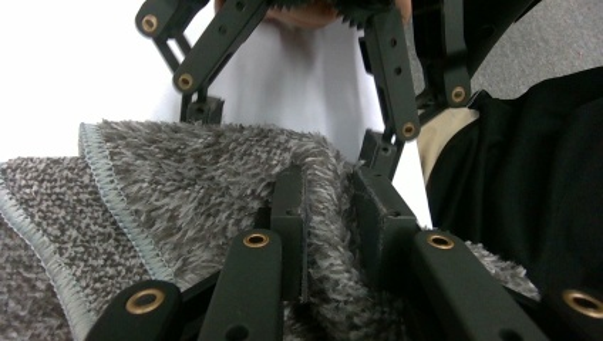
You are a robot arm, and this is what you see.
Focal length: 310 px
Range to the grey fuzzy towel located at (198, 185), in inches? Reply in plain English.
The grey fuzzy towel located at (198, 185) appears at a camera distance of 3.8 inches.

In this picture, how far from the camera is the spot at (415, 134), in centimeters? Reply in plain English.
The spot at (415, 134) is at a depth of 12.3 centimeters.

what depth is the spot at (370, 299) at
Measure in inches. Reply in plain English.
The spot at (370, 299) appears at a camera distance of 2.9 inches.

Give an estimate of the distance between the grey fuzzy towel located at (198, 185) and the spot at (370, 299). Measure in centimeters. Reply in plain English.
Between the grey fuzzy towel located at (198, 185) and the spot at (370, 299), the distance is 5.9 centimeters.

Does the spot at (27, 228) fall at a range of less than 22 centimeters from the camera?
Yes.

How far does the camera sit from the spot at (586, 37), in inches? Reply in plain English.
From where the picture was taken, the spot at (586, 37) is about 47.8 inches away.

